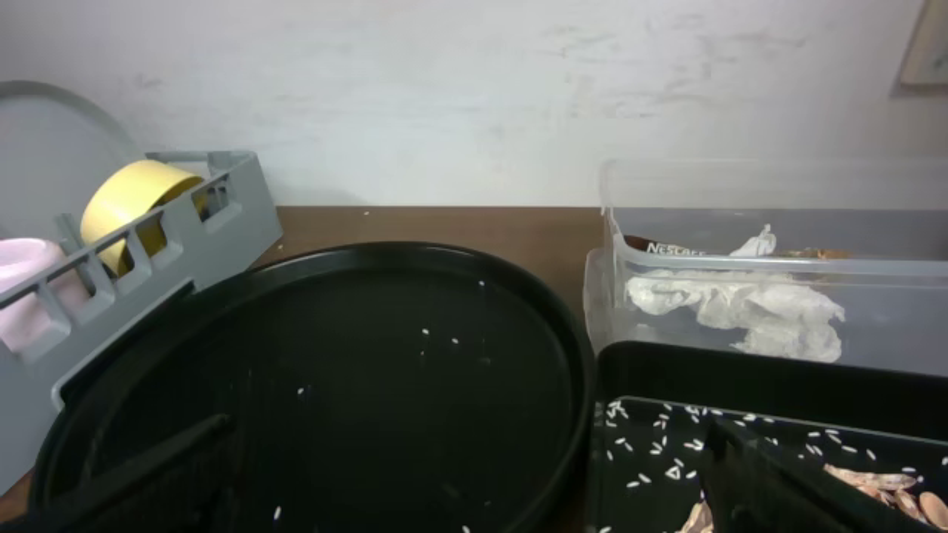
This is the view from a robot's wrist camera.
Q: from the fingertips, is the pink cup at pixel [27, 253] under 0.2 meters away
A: no
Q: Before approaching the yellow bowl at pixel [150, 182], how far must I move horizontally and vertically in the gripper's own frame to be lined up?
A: 28.6 centimeters to the left, 3.8 centimeters down
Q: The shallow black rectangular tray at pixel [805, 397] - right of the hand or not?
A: yes
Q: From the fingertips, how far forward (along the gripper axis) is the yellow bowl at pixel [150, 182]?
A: approx. 34.2 centimeters
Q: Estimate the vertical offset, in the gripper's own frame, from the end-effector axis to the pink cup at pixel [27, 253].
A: 6.3 centimeters down
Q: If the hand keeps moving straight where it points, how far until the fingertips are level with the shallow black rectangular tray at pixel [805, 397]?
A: approx. 16.1 centimeters
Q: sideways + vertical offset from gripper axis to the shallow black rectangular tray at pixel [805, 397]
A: 20.4 centimeters to the right, 12.3 centimeters down
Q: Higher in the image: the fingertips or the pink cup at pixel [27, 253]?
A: the pink cup at pixel [27, 253]
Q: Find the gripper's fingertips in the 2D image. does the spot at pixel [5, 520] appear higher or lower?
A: lower
